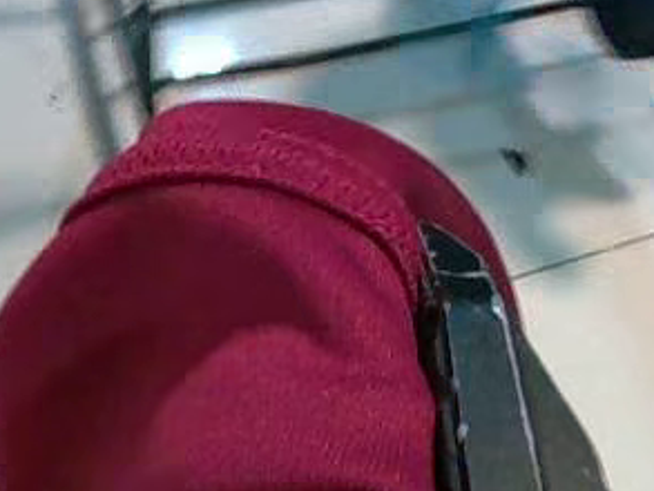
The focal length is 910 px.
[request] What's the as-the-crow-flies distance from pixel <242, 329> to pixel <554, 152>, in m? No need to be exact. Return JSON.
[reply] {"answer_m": 1.09}
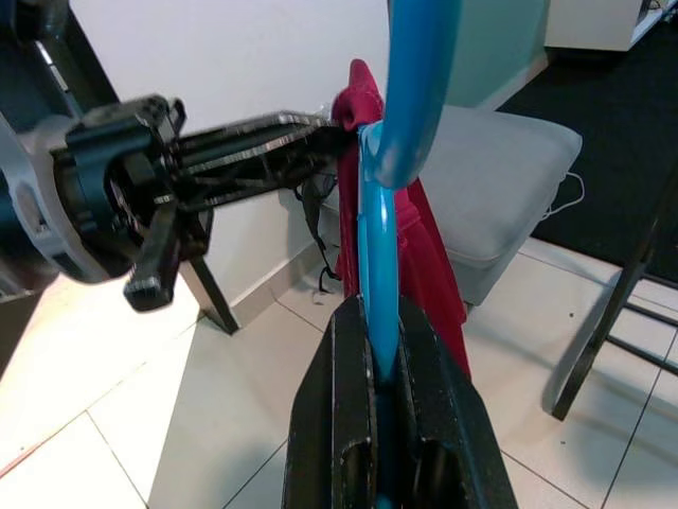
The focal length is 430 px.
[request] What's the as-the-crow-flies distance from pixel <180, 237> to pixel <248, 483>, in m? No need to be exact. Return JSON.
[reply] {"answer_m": 0.90}
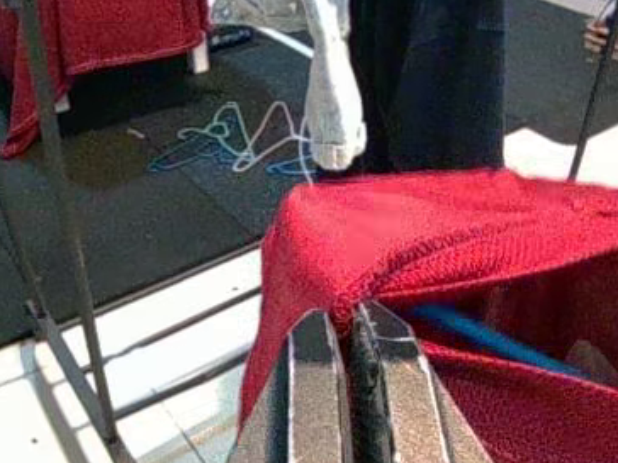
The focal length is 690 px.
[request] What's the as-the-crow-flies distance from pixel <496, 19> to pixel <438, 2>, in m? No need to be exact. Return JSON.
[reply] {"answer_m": 0.07}
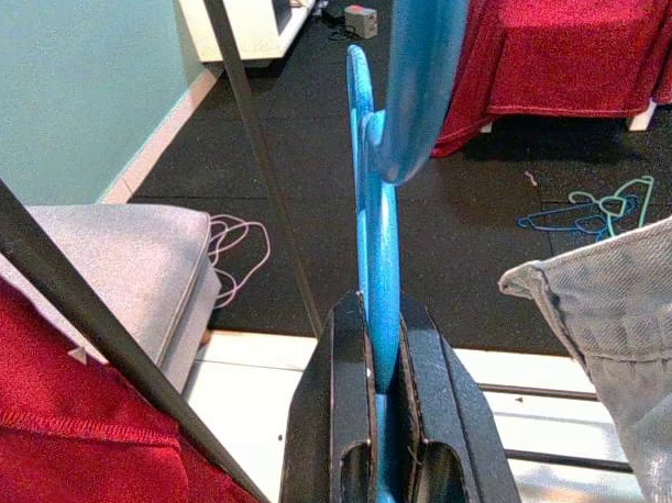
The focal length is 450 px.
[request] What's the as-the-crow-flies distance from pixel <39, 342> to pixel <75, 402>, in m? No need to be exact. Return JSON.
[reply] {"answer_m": 0.04}
